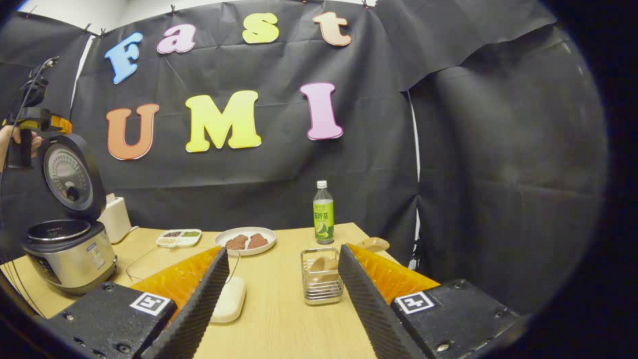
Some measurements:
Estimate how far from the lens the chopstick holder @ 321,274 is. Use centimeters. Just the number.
34.7
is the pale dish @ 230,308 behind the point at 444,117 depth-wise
no
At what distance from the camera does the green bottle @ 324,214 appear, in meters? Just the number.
0.636
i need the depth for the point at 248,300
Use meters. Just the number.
0.353
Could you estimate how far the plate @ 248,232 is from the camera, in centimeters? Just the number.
72.3
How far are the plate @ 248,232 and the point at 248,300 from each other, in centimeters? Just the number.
39.2
